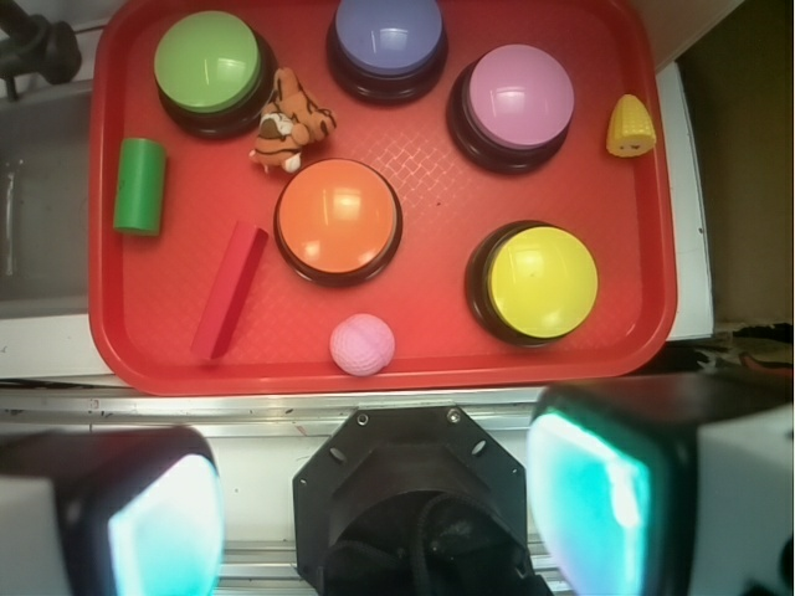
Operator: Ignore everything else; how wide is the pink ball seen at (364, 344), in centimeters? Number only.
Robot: 4.0
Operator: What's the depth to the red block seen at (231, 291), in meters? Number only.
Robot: 0.266
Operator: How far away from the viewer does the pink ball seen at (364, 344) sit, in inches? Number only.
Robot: 10.3
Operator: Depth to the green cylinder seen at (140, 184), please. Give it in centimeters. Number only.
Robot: 26.9
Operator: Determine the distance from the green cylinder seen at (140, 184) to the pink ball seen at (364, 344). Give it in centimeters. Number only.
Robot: 18.5
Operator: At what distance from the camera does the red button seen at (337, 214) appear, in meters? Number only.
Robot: 0.255
